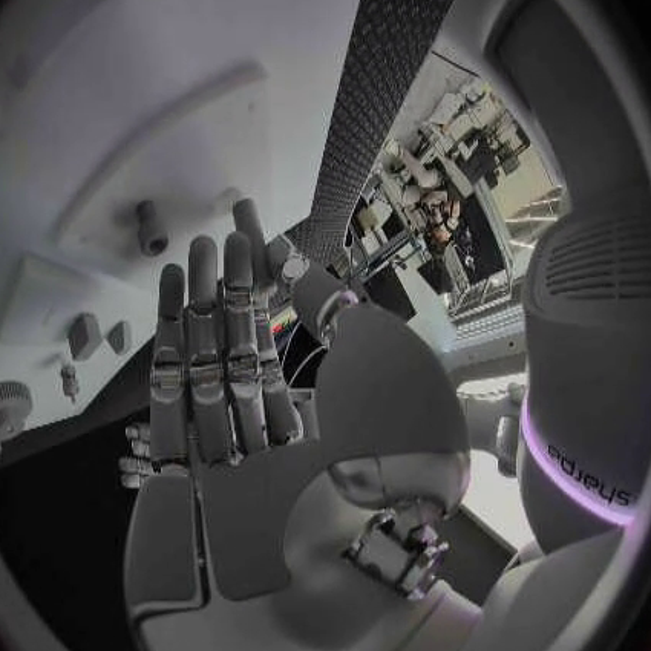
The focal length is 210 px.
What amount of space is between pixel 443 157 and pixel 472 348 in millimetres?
2195

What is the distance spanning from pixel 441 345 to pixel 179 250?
11.819 feet

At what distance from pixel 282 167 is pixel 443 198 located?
2.47 meters

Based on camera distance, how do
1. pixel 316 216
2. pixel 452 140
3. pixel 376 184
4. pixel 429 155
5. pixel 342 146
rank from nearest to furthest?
pixel 342 146 → pixel 316 216 → pixel 376 184 → pixel 452 140 → pixel 429 155

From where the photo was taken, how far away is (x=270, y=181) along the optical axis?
0.435ft

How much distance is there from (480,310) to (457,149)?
6.060 ft

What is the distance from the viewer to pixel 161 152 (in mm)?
56

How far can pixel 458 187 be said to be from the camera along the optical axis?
176.1 centimetres

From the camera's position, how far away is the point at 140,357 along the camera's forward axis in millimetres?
202

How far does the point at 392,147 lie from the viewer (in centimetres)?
162.9

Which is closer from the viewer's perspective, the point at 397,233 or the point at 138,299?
the point at 138,299

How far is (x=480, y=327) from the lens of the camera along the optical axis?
8.482 ft

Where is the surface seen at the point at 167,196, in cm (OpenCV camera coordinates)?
(-7.9, -5.3, 7.6)

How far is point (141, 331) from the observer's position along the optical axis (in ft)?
0.49

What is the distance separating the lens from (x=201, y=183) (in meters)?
0.09

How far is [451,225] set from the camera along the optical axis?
2.01 meters

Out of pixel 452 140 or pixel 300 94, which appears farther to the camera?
pixel 452 140

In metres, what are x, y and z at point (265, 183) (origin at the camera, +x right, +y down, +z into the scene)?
(-0.042, -0.083, 0.131)

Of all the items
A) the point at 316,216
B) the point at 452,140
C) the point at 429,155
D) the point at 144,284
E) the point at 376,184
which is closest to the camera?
the point at 144,284

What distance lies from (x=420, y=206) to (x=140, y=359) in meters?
2.61

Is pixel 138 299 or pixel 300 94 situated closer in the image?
pixel 300 94

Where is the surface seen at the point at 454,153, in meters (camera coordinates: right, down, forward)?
(1.327, -1.355, 1.582)

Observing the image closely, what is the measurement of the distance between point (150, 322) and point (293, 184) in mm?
169
